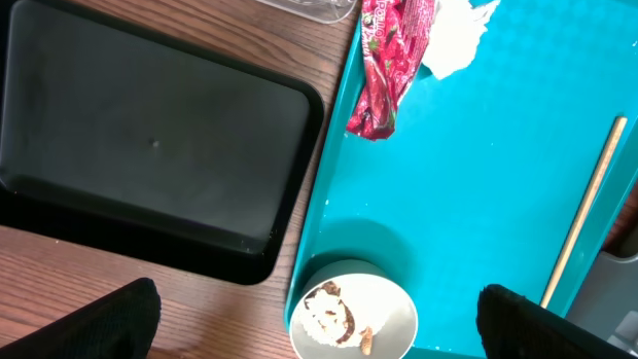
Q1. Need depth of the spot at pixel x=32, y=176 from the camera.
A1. about 299 mm

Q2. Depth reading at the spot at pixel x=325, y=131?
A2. about 305 mm

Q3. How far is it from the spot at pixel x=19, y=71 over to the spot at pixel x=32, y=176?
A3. about 91 mm

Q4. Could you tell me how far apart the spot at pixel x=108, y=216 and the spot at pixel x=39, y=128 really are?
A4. about 95 mm

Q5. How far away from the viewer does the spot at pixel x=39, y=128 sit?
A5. about 287 mm

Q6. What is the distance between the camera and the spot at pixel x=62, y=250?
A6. about 324 mm

